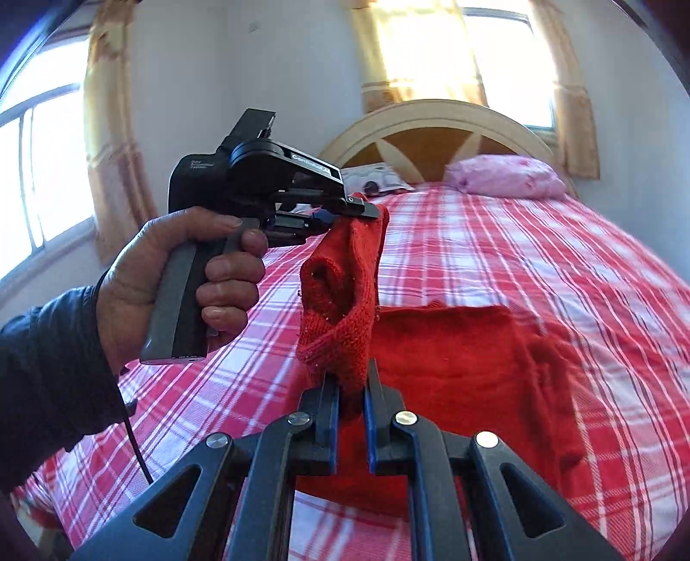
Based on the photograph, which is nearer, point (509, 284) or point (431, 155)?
point (509, 284)

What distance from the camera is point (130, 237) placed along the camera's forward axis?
99.6 cm

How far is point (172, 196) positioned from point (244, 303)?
0.085 meters

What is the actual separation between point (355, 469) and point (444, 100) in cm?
172.6

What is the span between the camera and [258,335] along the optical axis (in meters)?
0.360

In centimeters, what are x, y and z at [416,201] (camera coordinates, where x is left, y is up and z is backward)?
(-27.9, 39.0, -100.4)

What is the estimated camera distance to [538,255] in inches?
17.08

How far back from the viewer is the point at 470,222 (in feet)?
2.172

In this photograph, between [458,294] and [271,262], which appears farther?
[271,262]

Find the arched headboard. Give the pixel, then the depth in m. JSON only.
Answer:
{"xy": [436, 125], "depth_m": 1.274}

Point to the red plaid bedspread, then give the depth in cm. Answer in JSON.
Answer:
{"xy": [495, 241], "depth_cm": 52.3}

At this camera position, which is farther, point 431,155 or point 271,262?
point 431,155

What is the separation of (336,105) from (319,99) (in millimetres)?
139

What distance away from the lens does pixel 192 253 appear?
13.8cm

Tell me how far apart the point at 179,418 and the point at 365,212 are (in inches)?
11.68

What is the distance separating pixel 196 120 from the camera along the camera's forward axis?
4.402 feet

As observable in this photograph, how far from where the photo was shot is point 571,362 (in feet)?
0.677

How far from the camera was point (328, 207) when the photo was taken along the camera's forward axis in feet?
0.673

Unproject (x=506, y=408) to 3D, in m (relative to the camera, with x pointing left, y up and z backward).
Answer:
(-0.131, -0.092, -0.178)

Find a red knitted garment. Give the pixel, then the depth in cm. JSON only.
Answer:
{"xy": [466, 358], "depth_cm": 24.6}
